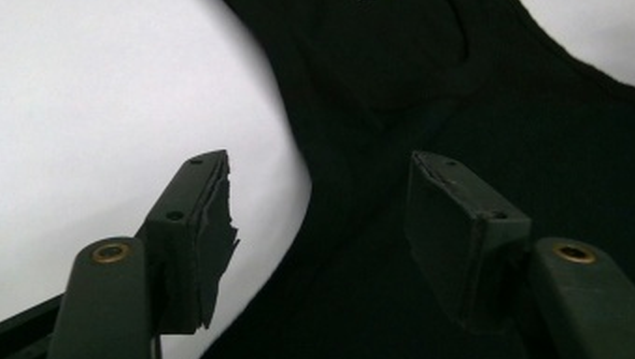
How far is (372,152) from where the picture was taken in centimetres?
19.6

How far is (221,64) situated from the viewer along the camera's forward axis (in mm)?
196

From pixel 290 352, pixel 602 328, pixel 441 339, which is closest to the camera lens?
pixel 602 328

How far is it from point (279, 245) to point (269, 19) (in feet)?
0.399

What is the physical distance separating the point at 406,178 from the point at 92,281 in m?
0.155

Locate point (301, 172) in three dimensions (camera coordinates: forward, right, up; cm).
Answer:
(18.3, -0.7, 0.3)

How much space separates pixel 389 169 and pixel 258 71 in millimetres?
80

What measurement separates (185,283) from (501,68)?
0.807ft

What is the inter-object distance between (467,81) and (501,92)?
22 millimetres

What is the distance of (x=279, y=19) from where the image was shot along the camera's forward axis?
215 millimetres

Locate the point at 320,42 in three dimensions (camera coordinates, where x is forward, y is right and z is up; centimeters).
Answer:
(22.1, 0.1, 7.5)

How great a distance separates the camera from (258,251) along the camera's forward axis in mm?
161

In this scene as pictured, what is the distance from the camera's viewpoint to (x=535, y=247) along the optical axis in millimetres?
74

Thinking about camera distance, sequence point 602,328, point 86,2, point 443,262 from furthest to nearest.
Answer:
point 86,2 → point 443,262 → point 602,328

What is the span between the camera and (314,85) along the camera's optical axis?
0.663ft

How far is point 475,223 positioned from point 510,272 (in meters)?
0.011

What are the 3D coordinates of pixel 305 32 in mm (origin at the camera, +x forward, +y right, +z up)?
(220, -7, 80)

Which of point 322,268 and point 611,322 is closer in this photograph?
point 611,322

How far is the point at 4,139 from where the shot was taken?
147 mm

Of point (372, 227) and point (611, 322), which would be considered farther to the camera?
point (372, 227)

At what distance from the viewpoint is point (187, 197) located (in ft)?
0.271

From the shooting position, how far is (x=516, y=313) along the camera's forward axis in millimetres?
77
